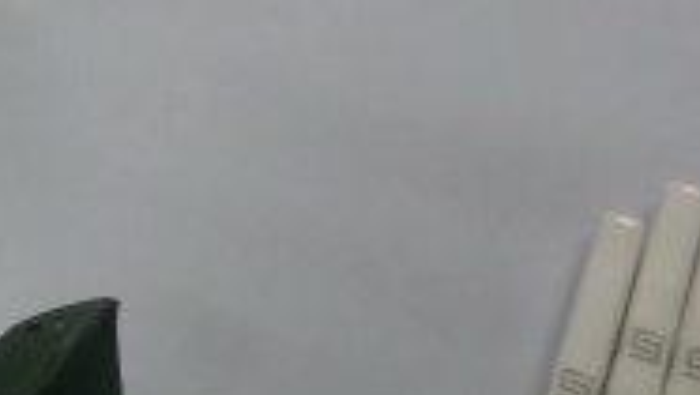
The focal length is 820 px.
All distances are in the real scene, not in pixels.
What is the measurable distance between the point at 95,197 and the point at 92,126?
0.017 m

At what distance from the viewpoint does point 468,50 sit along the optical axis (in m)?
0.162

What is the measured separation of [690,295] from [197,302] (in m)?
0.076

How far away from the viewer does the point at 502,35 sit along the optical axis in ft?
0.539

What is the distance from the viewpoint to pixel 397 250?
0.443 ft

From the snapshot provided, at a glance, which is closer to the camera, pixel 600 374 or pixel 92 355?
pixel 92 355

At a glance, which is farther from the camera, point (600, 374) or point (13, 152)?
point (13, 152)

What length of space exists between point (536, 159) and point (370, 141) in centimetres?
2.9

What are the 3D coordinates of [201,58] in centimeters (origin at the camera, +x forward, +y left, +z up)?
(16.4, 2.9, 2.7)

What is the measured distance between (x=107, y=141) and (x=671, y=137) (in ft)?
0.333

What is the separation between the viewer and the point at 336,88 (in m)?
0.157

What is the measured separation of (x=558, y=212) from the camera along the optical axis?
5.45 inches

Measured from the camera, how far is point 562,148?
14.7cm

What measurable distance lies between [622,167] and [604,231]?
2.1 centimetres

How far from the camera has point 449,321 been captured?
12.7cm

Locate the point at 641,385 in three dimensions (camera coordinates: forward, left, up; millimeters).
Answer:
(112, -41, -26)

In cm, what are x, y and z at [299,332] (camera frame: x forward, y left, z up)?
(12.6, 0.8, -2.1)

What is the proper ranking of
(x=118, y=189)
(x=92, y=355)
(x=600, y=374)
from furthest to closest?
(x=118, y=189), (x=600, y=374), (x=92, y=355)

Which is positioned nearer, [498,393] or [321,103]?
[498,393]

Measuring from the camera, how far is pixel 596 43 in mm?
162

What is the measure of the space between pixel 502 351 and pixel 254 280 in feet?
0.135

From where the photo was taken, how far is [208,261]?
0.135 meters

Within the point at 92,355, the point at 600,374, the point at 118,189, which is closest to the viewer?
the point at 92,355
